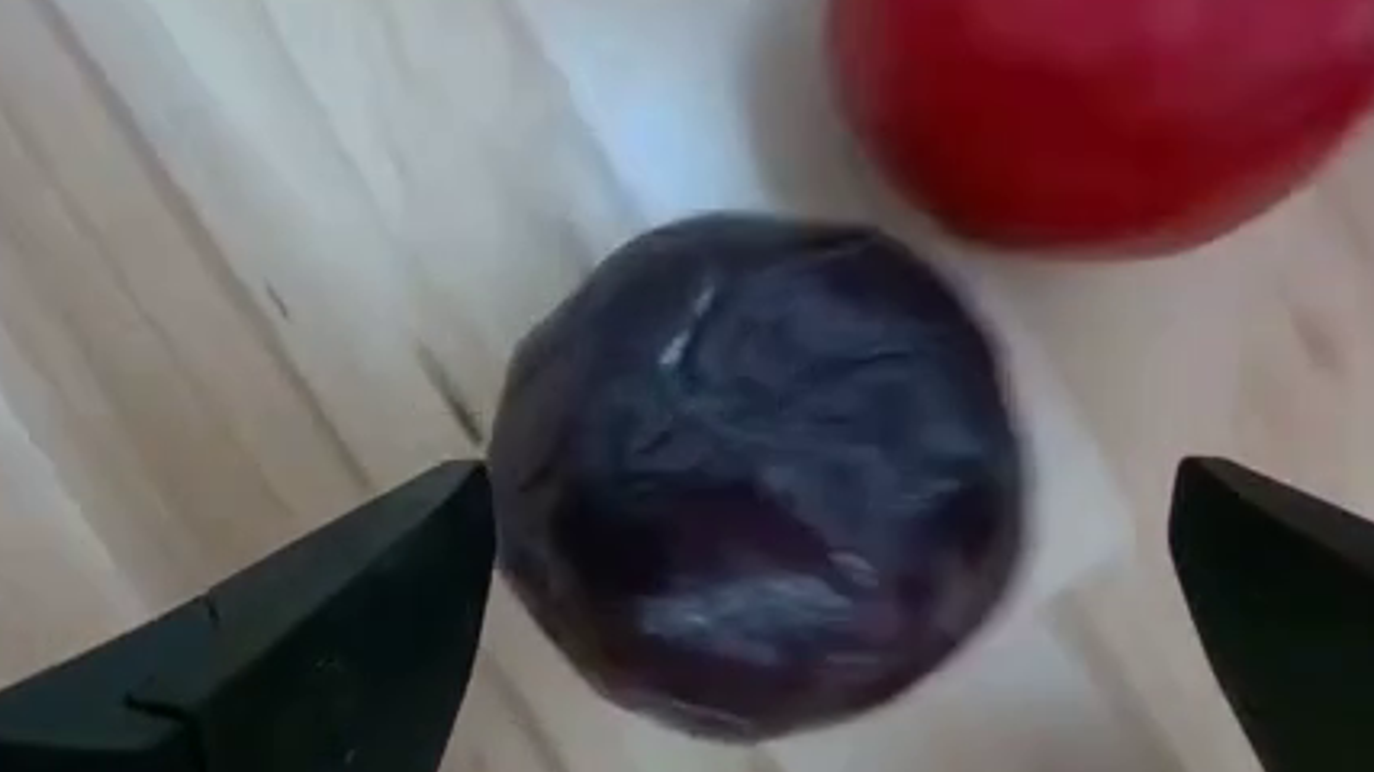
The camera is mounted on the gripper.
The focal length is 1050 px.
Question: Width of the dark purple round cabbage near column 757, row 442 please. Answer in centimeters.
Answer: Around 6.0 centimeters, I'd say.

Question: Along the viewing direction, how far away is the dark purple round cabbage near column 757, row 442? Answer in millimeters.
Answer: Looks like 107 millimeters.

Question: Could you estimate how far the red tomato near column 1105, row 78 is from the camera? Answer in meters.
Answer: 0.109 meters or so.

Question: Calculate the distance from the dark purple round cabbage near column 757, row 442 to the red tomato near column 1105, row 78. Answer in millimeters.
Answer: Approximately 52 millimeters.

